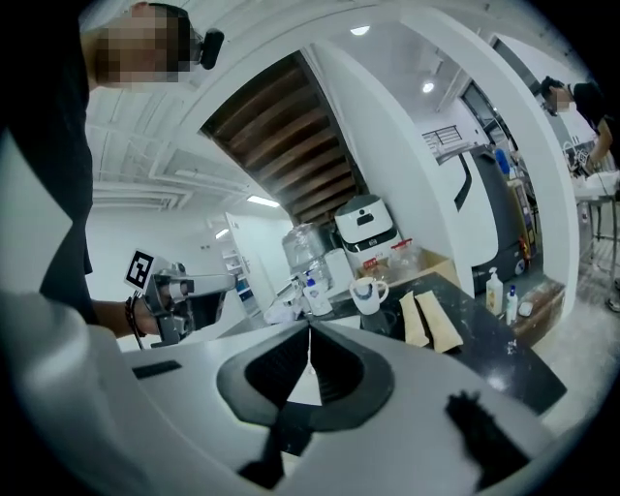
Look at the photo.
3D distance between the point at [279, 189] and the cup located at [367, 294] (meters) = 2.0
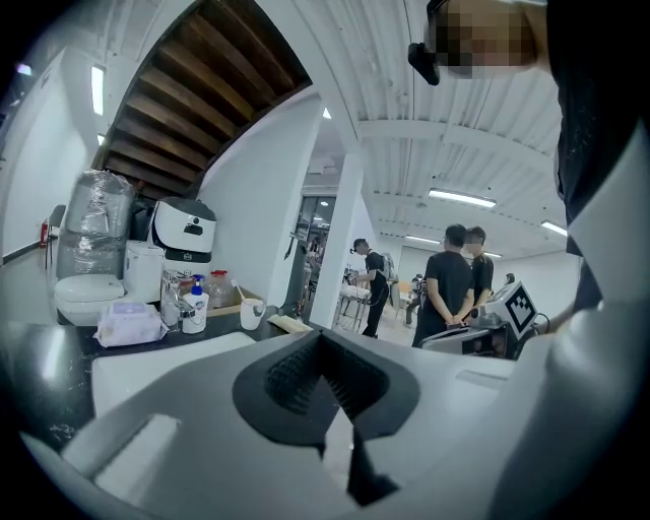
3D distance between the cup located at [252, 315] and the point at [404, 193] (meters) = 3.6
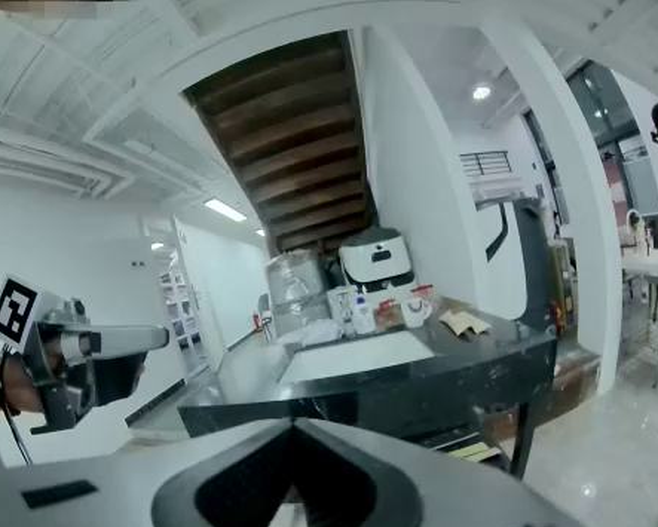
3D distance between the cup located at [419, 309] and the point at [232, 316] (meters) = 3.6
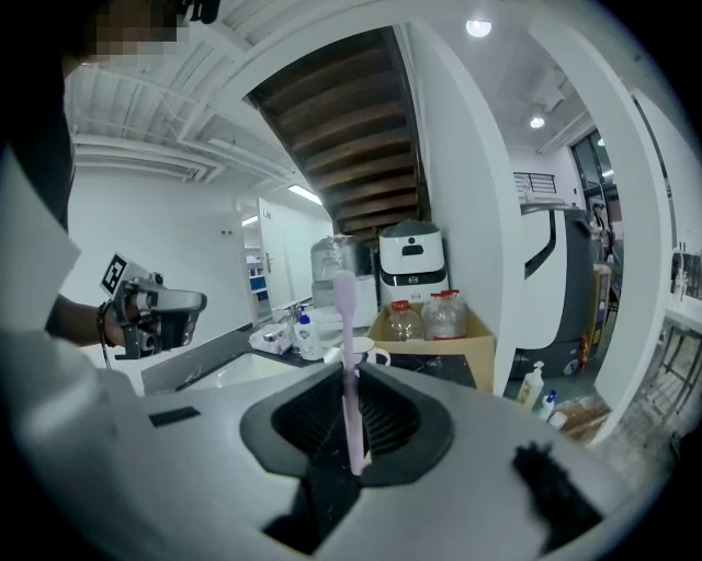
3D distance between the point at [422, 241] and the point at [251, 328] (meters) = 2.6
